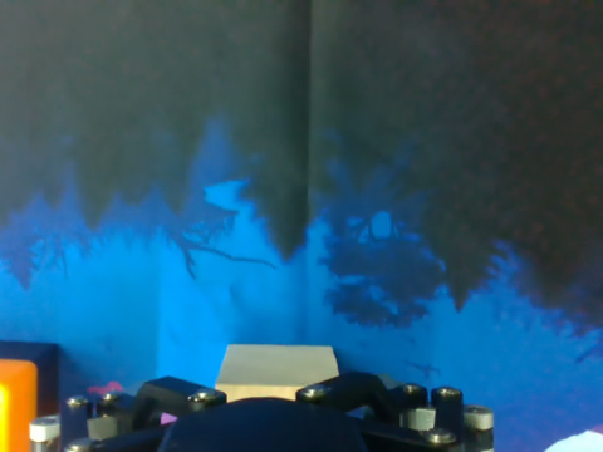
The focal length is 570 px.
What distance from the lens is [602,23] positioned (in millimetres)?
309

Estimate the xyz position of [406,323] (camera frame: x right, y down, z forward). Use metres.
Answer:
(0.058, 0.054, 0.320)

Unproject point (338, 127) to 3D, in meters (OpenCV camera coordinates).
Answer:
(0.020, -0.053, 0.308)

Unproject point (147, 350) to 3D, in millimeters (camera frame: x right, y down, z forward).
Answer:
(-86, 70, 316)

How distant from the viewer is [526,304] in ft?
1.06

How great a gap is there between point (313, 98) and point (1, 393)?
0.21 meters

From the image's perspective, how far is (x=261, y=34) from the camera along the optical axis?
0.30 m

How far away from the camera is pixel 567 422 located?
1.082 feet

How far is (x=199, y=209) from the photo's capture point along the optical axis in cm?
31.0

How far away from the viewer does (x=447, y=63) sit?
1.009 feet

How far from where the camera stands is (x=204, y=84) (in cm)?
30.3

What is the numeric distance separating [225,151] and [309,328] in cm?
10.9

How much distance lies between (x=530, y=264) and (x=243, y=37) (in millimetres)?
199

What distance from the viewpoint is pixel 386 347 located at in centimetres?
32.1

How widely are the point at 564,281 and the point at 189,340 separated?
21.0 cm

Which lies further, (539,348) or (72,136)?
(539,348)

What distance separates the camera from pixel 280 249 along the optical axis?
313 mm

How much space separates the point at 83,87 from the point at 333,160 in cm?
14.1

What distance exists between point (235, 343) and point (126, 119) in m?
0.14

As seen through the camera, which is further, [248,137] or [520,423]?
[520,423]

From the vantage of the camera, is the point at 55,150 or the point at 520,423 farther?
the point at 520,423
